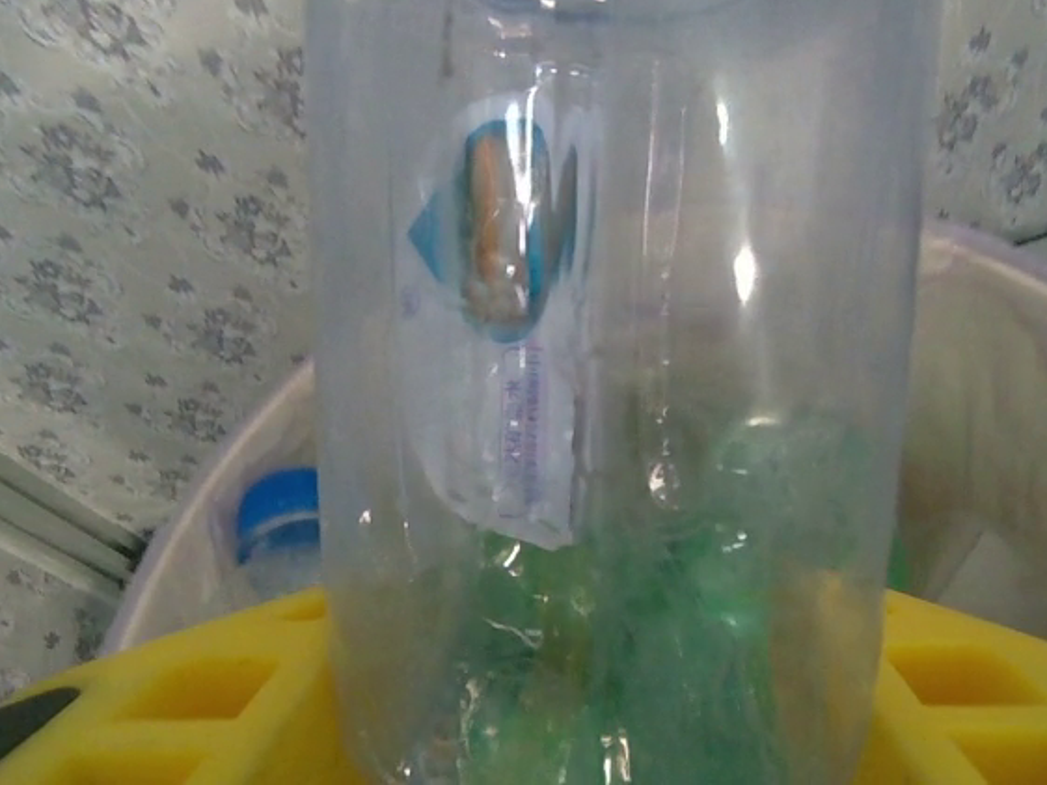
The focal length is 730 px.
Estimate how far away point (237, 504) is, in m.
0.21
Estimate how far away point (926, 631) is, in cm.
7.1
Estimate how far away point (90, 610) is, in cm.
54.0
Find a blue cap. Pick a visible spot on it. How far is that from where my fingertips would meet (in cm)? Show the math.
Where the fingertips would meet: pixel (578, 613), depth ≈ 9.3 cm
Blue cap: pixel (280, 506), depth ≈ 21.2 cm
Forward = object depth - fingertip depth = 21.2 - 9.3 = 11.9 cm
Right of the fingertips ≈ -8.5 cm
Down from the fingertips ≈ 1.4 cm
Distance = √(forward² + right² + down²) = √(11.9² + (-8.5)² + 1.4²) = 14.7 cm
